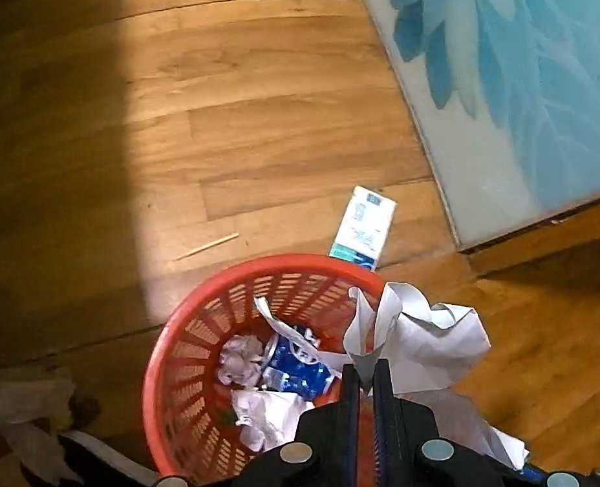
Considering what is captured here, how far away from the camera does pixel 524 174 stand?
1.615 feet

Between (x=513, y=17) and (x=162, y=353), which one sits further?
(x=513, y=17)

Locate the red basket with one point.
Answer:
(182,358)

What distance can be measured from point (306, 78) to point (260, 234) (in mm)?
315

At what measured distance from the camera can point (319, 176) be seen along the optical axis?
662 millimetres

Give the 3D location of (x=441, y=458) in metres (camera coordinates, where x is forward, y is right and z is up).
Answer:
(0.068, 0.028, -0.044)

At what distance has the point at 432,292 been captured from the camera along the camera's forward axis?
2.149 feet

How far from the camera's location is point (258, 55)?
0.69m

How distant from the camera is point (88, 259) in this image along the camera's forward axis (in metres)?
0.56

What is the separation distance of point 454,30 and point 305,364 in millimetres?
572

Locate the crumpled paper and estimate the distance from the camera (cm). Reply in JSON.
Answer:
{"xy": [428, 339], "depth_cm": 15.1}

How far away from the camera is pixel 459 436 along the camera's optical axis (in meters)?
0.12

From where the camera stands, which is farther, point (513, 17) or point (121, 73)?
point (121, 73)

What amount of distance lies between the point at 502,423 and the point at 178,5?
1051 millimetres

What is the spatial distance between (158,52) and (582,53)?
26.95 inches

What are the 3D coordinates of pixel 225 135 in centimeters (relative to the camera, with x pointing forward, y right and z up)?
(64.6, -12.7, 18.2)

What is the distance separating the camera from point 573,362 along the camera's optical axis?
682 millimetres

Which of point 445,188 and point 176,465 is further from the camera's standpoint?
point 445,188

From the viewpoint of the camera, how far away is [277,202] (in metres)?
0.64
